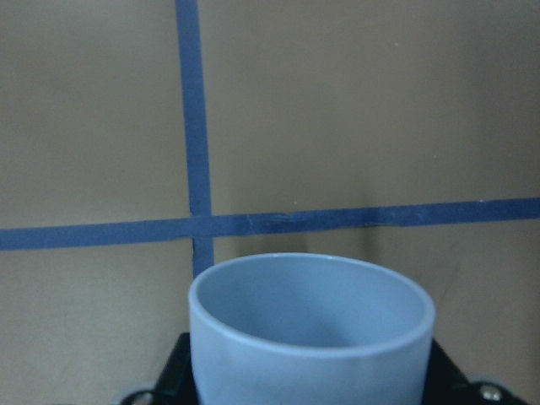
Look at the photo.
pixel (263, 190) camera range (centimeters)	17.8
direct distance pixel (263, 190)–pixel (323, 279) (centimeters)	4.8
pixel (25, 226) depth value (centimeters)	17.8
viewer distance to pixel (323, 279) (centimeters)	17.2
